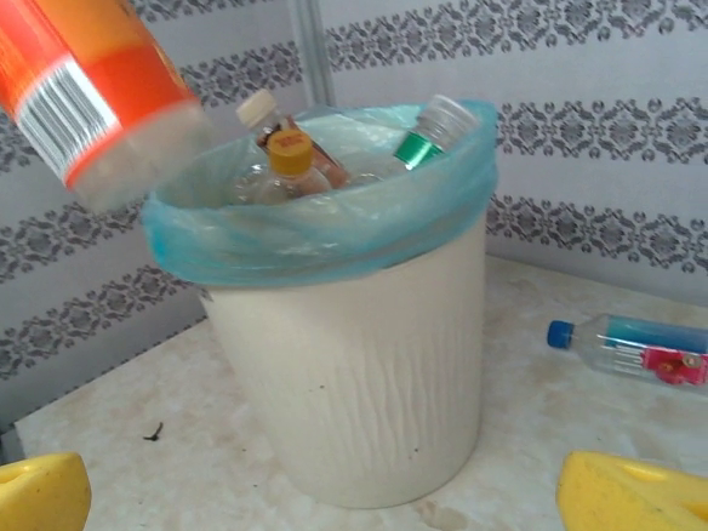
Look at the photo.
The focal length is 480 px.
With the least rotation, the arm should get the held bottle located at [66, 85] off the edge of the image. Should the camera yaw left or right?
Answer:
Right.
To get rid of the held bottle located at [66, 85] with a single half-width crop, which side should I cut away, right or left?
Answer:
Left.
